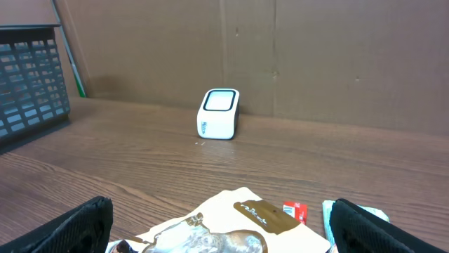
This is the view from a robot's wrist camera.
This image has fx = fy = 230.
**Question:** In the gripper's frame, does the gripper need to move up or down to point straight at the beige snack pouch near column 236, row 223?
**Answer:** For pointing at the beige snack pouch near column 236, row 223, the required vertical shift in gripper coordinates is down.

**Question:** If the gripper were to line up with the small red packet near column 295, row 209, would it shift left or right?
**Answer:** Right, judging by the image.

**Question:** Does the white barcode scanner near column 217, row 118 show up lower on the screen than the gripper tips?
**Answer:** No.

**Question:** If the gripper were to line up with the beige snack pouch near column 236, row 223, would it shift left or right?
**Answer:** Right, judging by the image.

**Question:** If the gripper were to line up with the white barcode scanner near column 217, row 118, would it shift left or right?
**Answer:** Left, judging by the image.

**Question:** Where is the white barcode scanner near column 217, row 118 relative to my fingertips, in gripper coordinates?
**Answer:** Move the gripper 0.014 m left, 0.132 m down and 0.413 m forward.

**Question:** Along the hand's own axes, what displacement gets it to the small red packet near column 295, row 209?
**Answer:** The TCP reaches the small red packet near column 295, row 209 after a tool-frame translation of 0.104 m right, 0.175 m down and 0.176 m forward.

